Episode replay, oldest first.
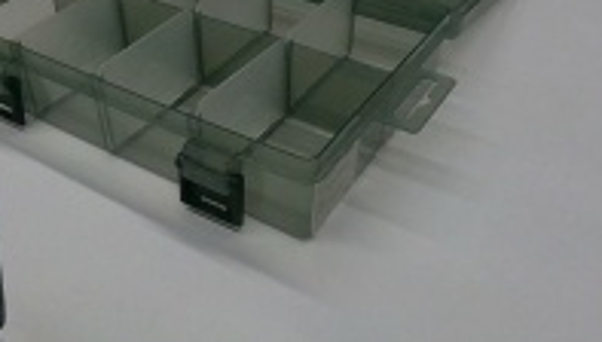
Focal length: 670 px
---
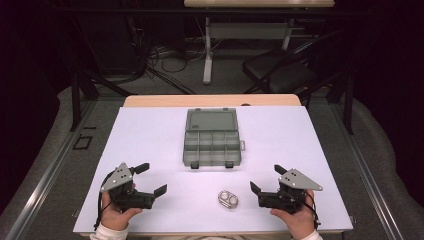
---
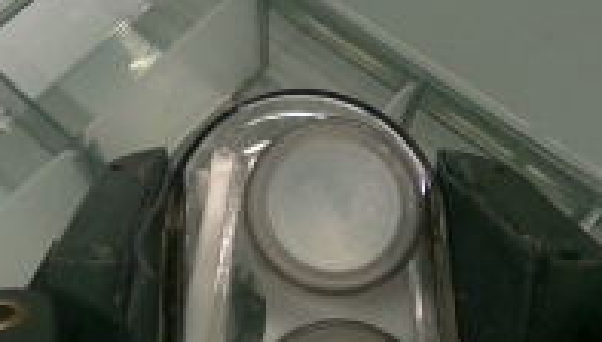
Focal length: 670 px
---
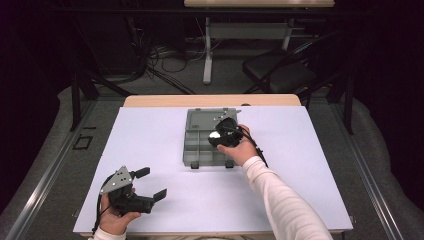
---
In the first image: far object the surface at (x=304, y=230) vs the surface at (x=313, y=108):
surface at (x=313, y=108)
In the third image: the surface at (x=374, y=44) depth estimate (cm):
16.3
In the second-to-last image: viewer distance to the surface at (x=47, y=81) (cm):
19.8
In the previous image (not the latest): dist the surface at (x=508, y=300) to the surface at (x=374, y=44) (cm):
9.9
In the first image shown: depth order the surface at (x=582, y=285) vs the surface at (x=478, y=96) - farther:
surface at (x=478, y=96)
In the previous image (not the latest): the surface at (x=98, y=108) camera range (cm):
19.8
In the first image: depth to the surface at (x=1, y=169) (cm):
27.1
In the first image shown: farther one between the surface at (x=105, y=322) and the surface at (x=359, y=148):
surface at (x=359, y=148)
